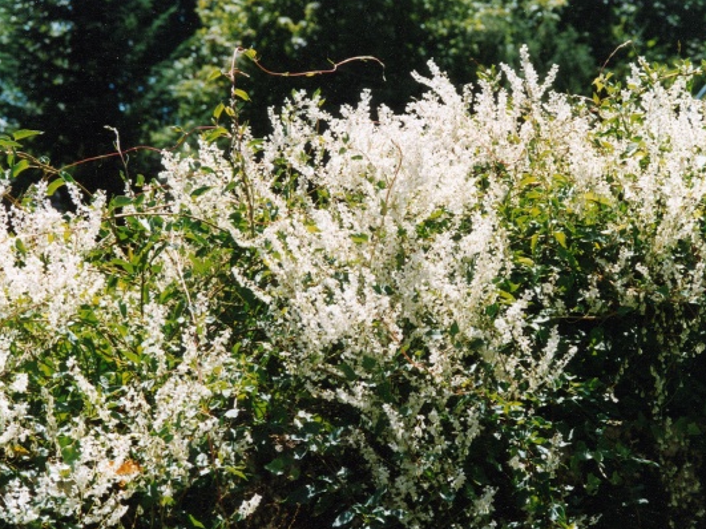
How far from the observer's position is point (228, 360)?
2.21m

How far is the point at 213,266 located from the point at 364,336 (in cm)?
69

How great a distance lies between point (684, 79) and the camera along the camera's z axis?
279 centimetres

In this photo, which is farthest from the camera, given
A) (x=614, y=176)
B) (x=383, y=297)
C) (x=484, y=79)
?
(x=484, y=79)

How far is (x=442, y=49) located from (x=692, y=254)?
399 inches

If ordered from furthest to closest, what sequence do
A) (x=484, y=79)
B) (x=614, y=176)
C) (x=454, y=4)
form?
(x=454, y=4), (x=484, y=79), (x=614, y=176)

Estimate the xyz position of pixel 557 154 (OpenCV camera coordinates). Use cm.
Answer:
(69, -37, 278)

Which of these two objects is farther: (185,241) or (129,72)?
(129,72)

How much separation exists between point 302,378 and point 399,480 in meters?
0.35

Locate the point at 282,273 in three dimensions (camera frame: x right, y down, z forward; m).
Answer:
(-0.18, 0.02, 2.15)

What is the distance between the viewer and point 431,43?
39.0 ft

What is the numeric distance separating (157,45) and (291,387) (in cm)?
1273

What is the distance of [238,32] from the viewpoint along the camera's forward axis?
1227 cm

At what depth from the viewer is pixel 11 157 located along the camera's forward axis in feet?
7.81

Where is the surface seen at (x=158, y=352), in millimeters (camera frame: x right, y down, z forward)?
(-499, 228, 2129)

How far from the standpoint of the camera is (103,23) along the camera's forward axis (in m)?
12.8

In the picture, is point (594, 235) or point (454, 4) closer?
point (594, 235)

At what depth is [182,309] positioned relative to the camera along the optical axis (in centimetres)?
241

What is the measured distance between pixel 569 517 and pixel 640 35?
15.7m

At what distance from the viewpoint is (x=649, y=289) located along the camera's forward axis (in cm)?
224

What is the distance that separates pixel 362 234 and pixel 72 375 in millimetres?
864

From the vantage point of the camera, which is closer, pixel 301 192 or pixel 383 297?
pixel 383 297

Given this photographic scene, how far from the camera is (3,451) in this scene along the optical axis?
7.25 feet
